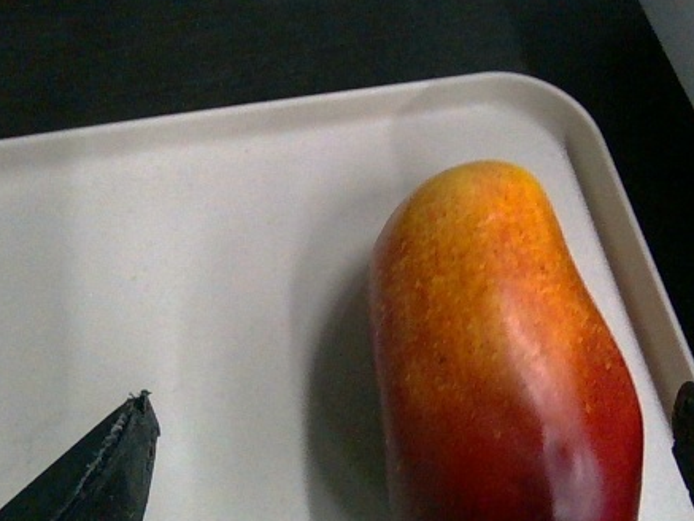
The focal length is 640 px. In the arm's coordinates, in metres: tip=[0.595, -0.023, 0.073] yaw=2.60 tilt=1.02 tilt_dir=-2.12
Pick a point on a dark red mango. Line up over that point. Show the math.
Dark red mango: pixel (507, 404)
Going straight down, the gripper lands at: (400, 458)
Offset right in the picture ~ 0.023 m
Offset up in the picture ~ 0.009 m
Picture right, in the arm's axes = (cos(yaw), sin(yaw)) = (cos(2.60), sin(2.60)) = (-0.857, 0.516)
Picture up, in the arm's axes = (-sin(yaw), cos(yaw)) = (-0.516, -0.857)
Move = offset right * picture right + offset up * picture up = 0.023 * (-0.857, 0.516) + 0.009 * (-0.516, -0.857) = (-0.024, 0.004) m
New position = tip + move = (0.595, -0.023) + (-0.024, 0.004) = (0.571, -0.019) m
Distance to move = sqrt((-0.024)**2 + 0.004**2) = 0.024 m
Lined up to begin with (within 0.02 m)? 0.024 >= 0.02, so no
